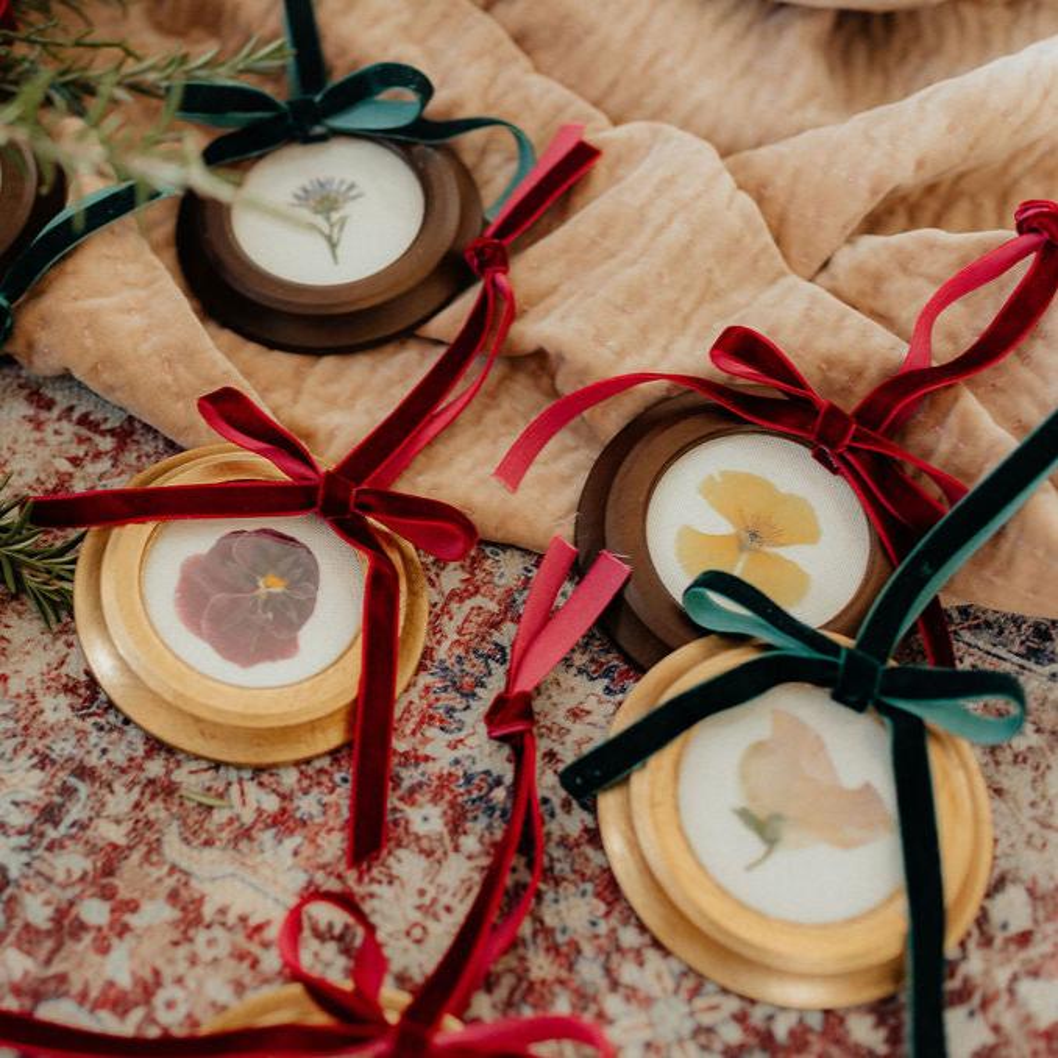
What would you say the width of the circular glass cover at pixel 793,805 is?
Approximately 1.8 inches
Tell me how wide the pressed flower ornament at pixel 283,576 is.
Approximately 2.5 inches
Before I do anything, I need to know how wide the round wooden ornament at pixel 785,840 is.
Approximately 3.0 inches
